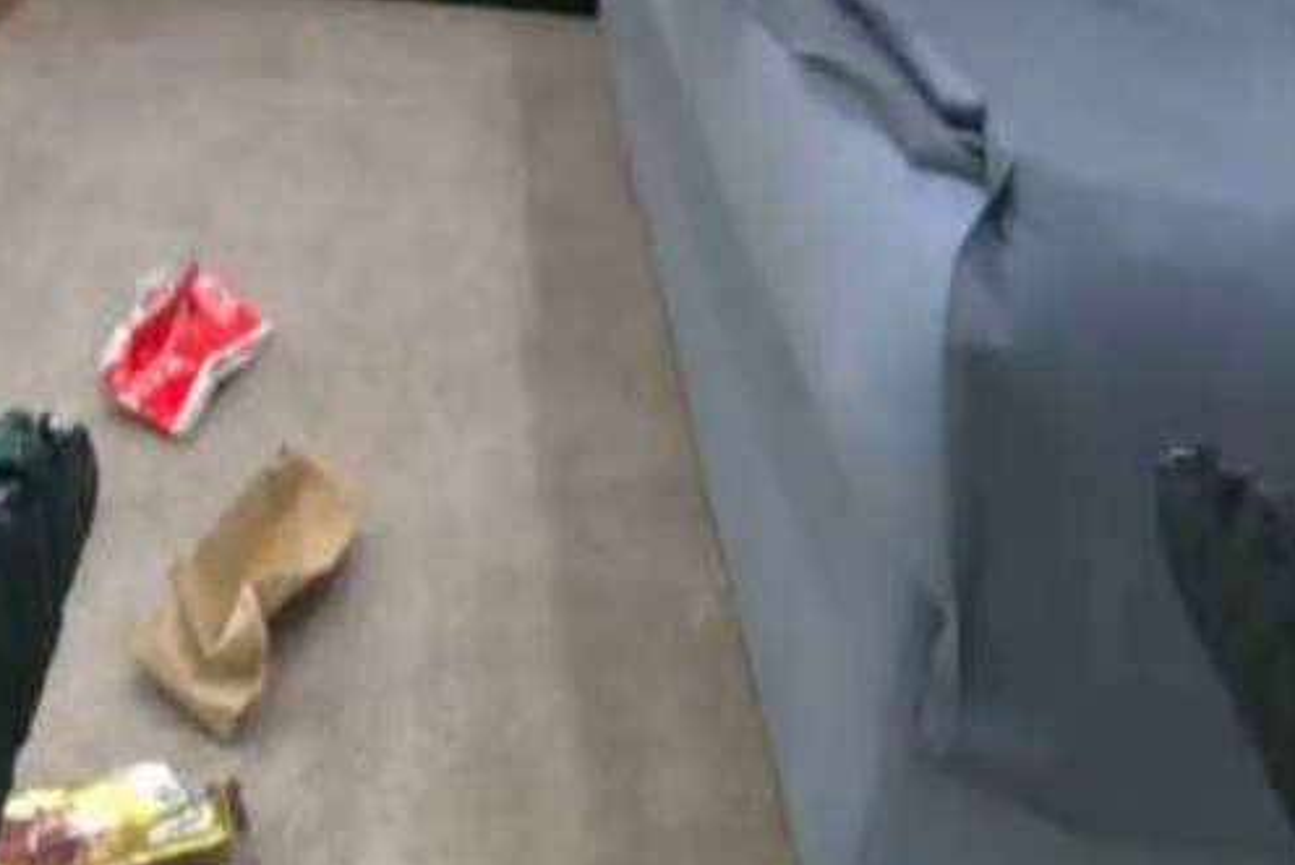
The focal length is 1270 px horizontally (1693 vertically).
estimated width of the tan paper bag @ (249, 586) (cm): 6.6
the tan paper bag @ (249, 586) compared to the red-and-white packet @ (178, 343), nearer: tan paper bag
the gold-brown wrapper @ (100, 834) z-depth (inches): 24.7
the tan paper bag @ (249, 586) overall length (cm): 16.4
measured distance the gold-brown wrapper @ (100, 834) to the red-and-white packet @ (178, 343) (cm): 41.1
